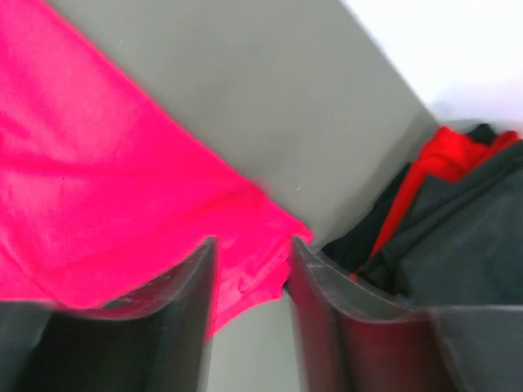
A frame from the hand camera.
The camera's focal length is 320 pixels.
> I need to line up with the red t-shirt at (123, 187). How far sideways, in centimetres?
9.8 cm left
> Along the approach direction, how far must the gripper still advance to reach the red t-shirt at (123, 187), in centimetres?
~7.7 cm
